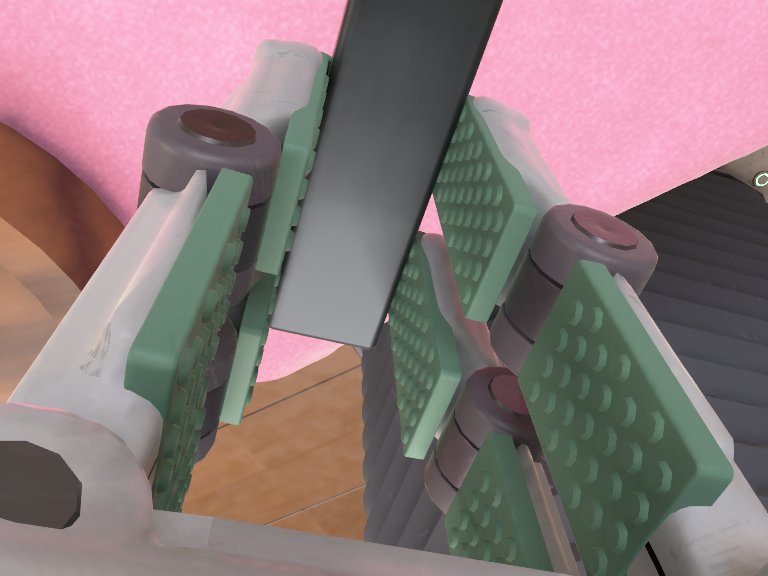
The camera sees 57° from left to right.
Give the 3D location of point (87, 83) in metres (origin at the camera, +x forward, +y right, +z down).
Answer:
(0.250, -0.104, -0.072)

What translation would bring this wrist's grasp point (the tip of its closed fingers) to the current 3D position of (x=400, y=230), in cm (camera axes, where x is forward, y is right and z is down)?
(1.2, 0.7, -0.2)

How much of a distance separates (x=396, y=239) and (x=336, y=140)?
0.93 inches

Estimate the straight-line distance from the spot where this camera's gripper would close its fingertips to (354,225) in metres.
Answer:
0.011

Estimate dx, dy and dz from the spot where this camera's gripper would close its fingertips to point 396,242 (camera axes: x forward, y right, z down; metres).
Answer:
(0.013, 0.006, 0.000)

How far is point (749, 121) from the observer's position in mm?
266

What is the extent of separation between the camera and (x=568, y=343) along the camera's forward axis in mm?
85

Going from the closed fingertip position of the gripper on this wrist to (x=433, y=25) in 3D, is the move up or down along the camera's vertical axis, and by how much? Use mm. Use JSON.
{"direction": "up", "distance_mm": 35}

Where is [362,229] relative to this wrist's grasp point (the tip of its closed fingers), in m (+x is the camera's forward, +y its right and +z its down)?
(0.011, 0.000, -0.002)

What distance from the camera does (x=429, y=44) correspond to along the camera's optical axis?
121 millimetres

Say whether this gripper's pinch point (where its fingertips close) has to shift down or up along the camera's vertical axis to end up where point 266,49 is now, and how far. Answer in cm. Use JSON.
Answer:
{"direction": "up", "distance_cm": 3.0}

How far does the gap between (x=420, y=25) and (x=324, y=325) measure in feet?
0.212

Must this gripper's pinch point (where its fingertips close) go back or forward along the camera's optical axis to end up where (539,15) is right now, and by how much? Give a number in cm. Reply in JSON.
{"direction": "forward", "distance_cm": 11.4}

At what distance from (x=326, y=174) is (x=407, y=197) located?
0.016m

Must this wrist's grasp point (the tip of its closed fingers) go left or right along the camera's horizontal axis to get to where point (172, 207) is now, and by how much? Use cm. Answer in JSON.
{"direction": "left", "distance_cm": 1.9}

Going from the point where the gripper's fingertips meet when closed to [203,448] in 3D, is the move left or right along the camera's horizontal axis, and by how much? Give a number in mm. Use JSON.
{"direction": "left", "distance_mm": 23}

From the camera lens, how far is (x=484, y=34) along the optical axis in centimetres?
12.0

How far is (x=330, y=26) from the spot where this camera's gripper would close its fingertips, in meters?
0.140

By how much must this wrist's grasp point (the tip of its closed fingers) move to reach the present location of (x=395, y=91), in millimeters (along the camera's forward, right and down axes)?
(-4, 6, -25)

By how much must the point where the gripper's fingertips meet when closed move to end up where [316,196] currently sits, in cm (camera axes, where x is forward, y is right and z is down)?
(0.7, -0.9, -0.8)
